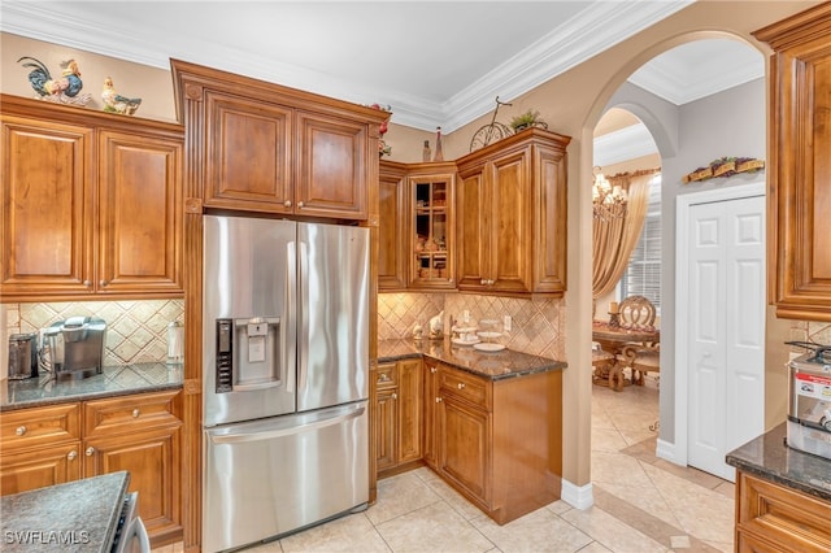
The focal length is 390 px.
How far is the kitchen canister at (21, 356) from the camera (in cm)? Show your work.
Endpoints: (23, 333), (22, 379)
Actual size ≈ 27.1 cm
Size in pixels = √((23 − 22)² + (379 − 333)²) = 46 px
Distance = focal length × actual size ÷ size in pixels = 390 × 27.1 ÷ 46 = 229.8 cm
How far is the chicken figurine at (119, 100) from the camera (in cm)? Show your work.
Endpoints: (102, 86), (138, 109)
Actual size ≈ 26.6 cm
Size in pixels = √((138 − 102)² + (109 − 86)²) = 43 px
Distance = focal length × actual size ÷ size in pixels = 390 × 26.6 ÷ 43 = 241.3 cm
